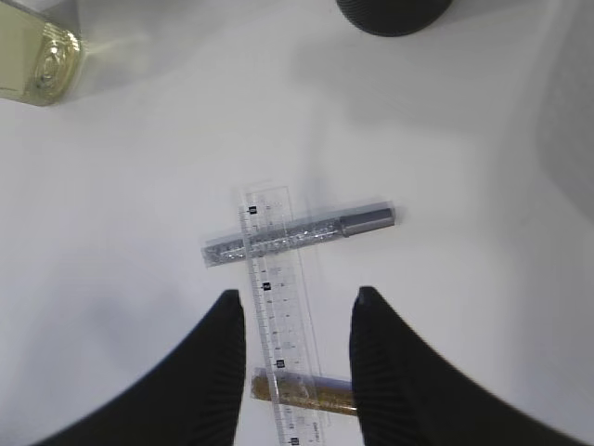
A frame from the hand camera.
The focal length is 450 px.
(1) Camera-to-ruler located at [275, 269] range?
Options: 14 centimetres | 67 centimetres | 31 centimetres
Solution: 31 centimetres
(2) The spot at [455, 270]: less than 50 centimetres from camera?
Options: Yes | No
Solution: Yes
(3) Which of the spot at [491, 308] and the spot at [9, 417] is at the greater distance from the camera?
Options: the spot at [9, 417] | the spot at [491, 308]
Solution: the spot at [9, 417]
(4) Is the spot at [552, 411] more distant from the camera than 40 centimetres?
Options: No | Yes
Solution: No
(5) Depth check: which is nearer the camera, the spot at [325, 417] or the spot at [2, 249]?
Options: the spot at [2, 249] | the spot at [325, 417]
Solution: the spot at [325, 417]
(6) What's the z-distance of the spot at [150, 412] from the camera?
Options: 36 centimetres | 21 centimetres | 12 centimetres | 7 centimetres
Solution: 7 centimetres
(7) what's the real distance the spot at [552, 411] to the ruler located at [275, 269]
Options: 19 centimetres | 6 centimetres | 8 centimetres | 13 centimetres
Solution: 19 centimetres
